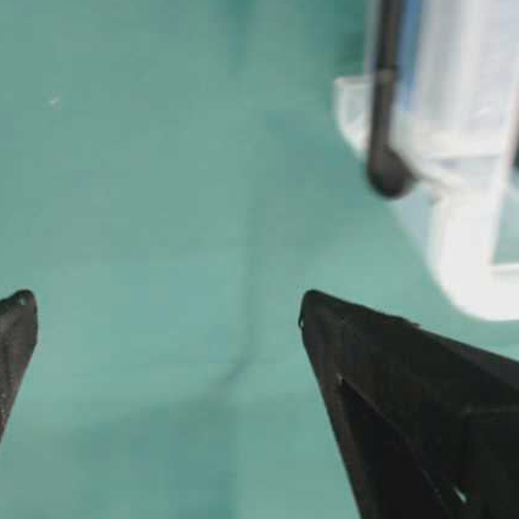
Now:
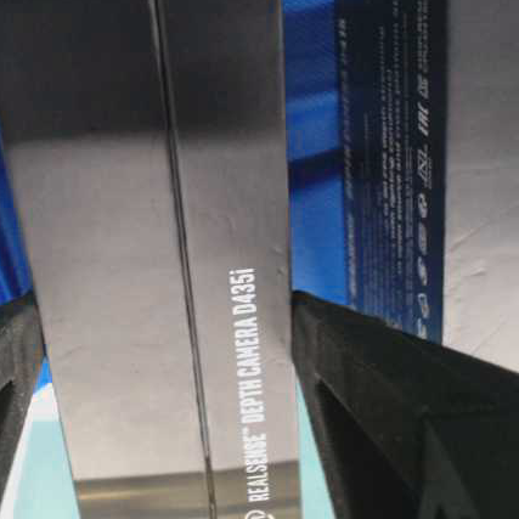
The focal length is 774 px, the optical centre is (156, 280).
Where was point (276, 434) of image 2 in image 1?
out of view
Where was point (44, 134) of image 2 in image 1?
out of view
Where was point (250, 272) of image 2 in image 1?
out of view
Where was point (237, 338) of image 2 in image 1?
out of view
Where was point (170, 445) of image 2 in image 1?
out of view
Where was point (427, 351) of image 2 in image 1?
on the gripper
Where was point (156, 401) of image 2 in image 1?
out of view
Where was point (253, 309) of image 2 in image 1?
out of view
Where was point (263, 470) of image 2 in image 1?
out of view
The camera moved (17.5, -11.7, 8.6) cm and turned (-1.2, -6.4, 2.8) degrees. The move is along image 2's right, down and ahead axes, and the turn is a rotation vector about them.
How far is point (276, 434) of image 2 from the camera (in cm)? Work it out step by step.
Same point in image 1: out of view, so can't triangulate
Depth ≈ 16.0 cm
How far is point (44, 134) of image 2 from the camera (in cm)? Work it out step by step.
Same point in image 1: out of view, so can't triangulate
Depth ≈ 13.4 cm
